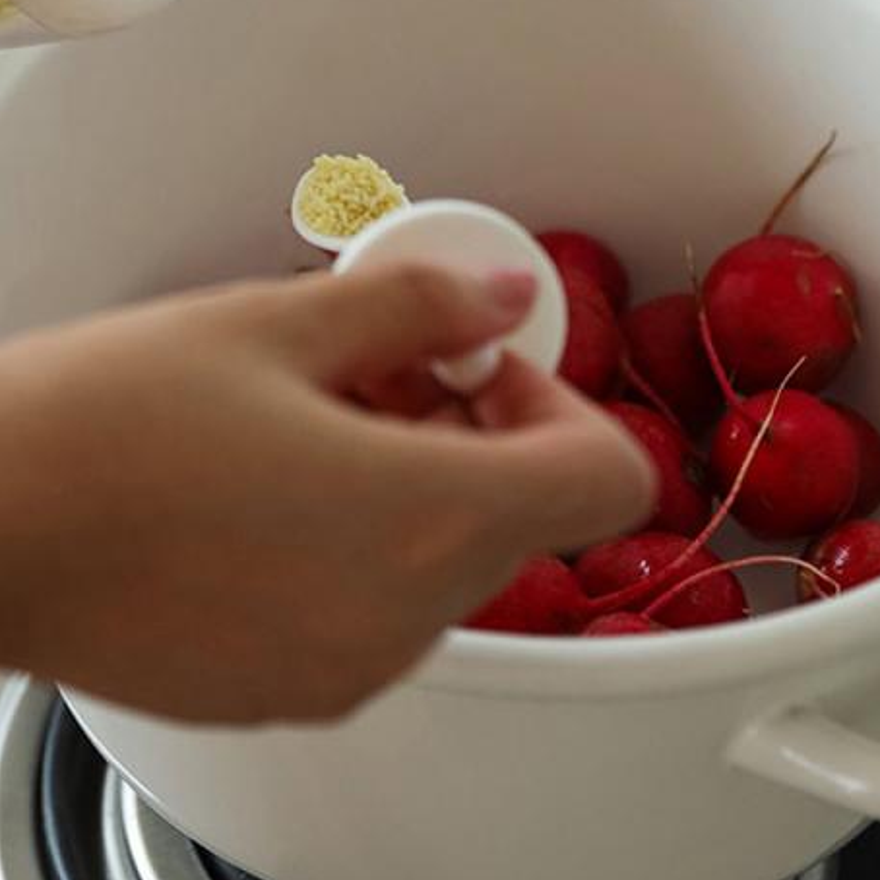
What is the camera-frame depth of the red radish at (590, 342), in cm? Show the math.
Edge pixels: (590, 278), (587, 397)
Actual span across the line of sight ≈ 3.6 cm
Span in pixels = sqrt((590 - 587)^2 + (397 - 278)^2) = 119 px
Focal length ≈ 2440 px
Depth = focal length * actual span / span in pixels = 2440 * 3.6 / 119 = 73.8 cm
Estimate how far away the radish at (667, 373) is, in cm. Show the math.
Edge pixels: (658, 296), (694, 436)
Actual span across the line of sight ≈ 4.5 cm
Span in pixels = sqrt((694 - 658)^2 + (436 - 296)^2) = 145 px
Depth = focal length * actual span / span in pixels = 2440 * 4.5 / 145 = 75.7 cm
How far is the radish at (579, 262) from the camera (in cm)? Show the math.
Edge pixels: (537, 235), (629, 299)
Actual span across the line of sight ≈ 3.5 cm
Span in pixels = sqrt((629 - 537)^2 + (299 - 235)^2) = 112 px
Depth = focal length * actual span / span in pixels = 2440 * 3.5 / 112 = 76.2 cm
